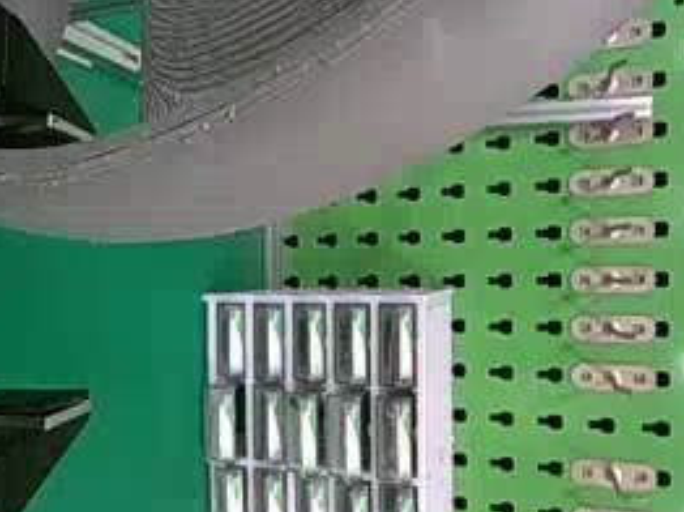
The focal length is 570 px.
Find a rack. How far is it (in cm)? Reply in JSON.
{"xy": [330, 432], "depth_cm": 50.3}
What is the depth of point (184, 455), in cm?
53.3
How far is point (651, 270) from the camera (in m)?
0.556
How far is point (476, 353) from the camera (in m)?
0.617
